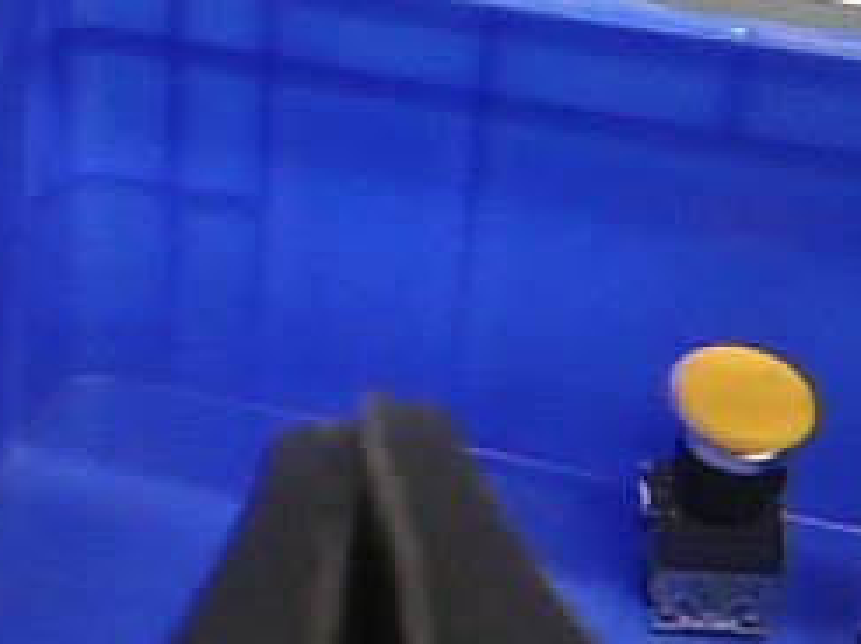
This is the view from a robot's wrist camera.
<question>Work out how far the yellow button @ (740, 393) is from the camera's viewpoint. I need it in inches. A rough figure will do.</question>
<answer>17in</answer>
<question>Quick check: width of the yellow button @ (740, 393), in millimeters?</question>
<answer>34mm</answer>
